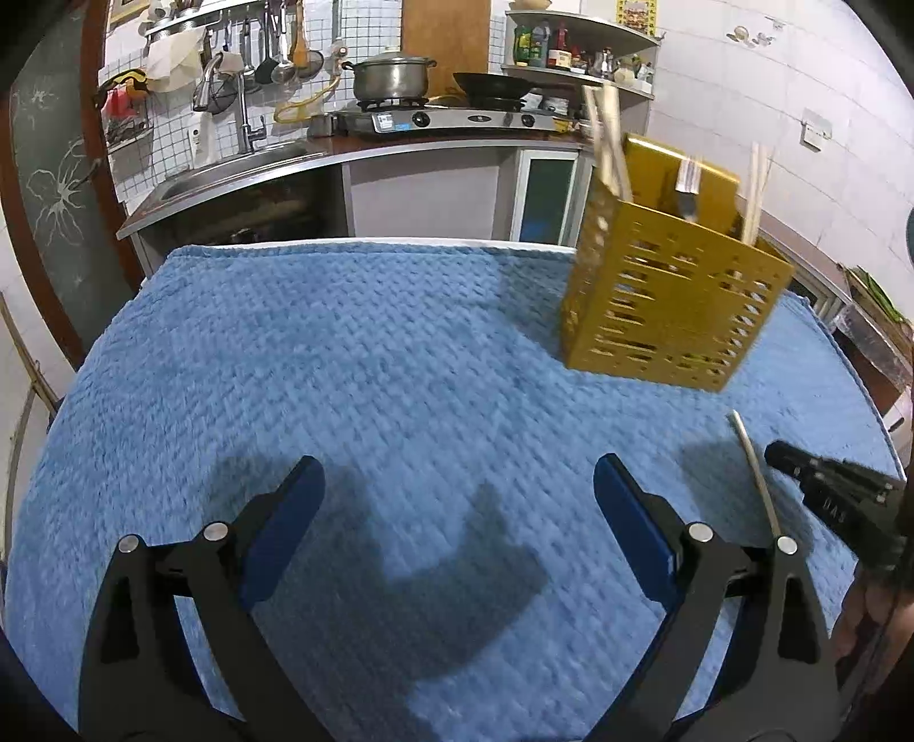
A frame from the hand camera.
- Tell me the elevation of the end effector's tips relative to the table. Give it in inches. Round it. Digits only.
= 2
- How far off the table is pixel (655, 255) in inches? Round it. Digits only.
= 4
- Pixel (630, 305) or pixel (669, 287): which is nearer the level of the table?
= pixel (630, 305)
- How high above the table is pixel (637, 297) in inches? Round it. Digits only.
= 3
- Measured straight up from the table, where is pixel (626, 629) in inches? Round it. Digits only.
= 0
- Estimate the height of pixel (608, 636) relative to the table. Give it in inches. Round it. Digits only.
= 0
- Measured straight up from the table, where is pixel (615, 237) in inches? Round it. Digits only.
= 4
